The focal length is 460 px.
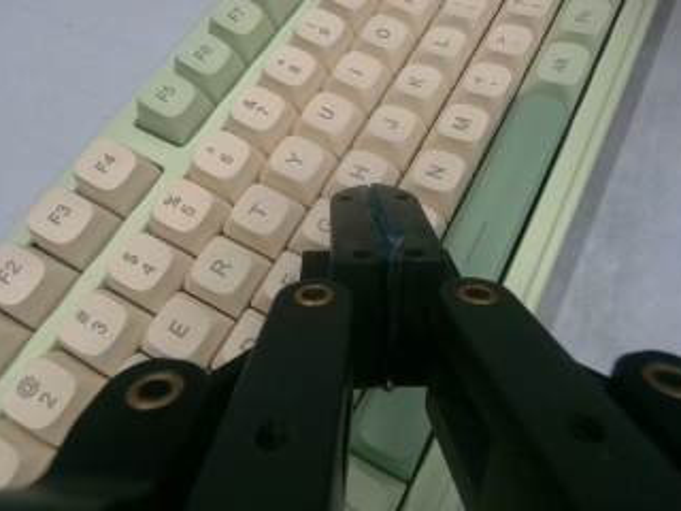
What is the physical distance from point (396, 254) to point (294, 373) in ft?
0.105

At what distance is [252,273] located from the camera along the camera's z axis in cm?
12.2

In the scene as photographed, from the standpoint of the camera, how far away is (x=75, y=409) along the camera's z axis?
0.357 ft

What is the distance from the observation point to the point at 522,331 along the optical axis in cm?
6.8

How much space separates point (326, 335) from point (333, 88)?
100 millimetres

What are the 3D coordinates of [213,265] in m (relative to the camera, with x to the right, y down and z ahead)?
(-0.033, 0.003, 0.122)

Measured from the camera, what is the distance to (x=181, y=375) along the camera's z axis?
65 mm

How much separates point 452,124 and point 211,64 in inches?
3.04

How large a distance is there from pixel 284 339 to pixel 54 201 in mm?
95

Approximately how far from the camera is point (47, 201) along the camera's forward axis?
0.414 feet

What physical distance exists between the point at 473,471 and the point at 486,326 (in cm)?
2.2

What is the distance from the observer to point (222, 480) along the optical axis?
4.7cm

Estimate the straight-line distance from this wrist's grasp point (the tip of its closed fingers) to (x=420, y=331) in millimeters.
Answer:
31

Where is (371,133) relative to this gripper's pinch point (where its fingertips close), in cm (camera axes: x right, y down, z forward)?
(0.3, -3.2, 2.9)

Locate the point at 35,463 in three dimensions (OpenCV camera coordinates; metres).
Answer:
(-0.069, 0.047, 0.105)

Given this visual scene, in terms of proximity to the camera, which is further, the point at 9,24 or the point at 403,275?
the point at 9,24

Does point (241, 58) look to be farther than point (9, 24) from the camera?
No

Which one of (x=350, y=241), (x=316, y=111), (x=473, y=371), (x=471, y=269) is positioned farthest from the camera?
(x=316, y=111)

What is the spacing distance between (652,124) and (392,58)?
98 millimetres

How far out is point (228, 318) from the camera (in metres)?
0.119

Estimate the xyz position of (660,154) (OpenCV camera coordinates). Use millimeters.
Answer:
(111, -35, 158)

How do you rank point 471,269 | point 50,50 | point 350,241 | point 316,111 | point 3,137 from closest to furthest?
point 350,241, point 471,269, point 316,111, point 3,137, point 50,50

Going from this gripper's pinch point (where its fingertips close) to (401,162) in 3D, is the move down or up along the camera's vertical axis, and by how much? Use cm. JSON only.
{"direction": "up", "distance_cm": 2.3}

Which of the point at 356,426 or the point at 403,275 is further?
the point at 356,426

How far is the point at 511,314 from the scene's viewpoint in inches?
2.86

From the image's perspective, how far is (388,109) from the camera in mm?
140

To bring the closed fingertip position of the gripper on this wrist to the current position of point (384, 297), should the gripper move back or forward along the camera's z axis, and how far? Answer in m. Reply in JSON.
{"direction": "back", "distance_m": 0.024}
